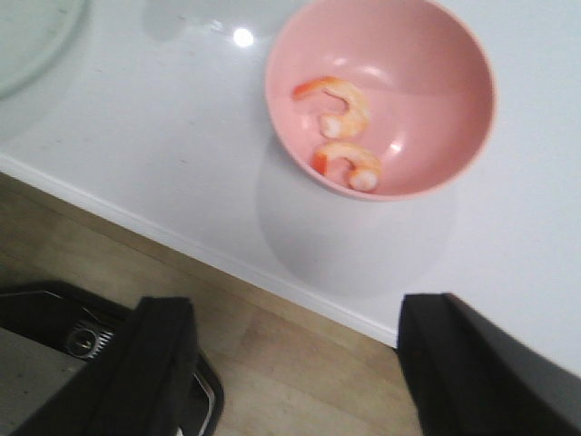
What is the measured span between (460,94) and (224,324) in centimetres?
83.9

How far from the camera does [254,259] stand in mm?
282

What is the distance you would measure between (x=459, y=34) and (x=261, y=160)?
0.143m

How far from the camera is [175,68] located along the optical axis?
30.4cm

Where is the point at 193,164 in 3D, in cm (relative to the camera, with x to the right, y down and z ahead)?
(-6.1, -2.8, 29.1)

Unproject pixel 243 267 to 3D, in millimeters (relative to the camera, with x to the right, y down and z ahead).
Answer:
(-28, 38, 281)

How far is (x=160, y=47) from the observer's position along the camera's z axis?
30.7 cm

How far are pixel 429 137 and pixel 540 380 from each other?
236 mm

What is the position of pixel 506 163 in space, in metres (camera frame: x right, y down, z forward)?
(0.153, -0.030, 0.316)

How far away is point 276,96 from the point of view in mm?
261

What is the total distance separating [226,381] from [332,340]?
0.254 m

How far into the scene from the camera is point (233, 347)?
1.004 meters

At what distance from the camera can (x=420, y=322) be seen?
9.9 centimetres

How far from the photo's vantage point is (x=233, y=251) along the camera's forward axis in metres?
0.282

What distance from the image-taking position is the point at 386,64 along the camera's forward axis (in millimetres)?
303

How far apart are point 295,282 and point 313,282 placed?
0.012m

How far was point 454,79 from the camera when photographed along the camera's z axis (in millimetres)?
288

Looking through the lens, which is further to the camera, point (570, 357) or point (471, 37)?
point (570, 357)

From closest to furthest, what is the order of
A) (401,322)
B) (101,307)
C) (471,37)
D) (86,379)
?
(86,379)
(401,322)
(471,37)
(101,307)

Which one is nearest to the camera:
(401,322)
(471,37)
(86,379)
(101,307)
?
(86,379)

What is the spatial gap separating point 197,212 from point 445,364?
0.218 meters

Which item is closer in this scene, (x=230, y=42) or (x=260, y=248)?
(x=260, y=248)
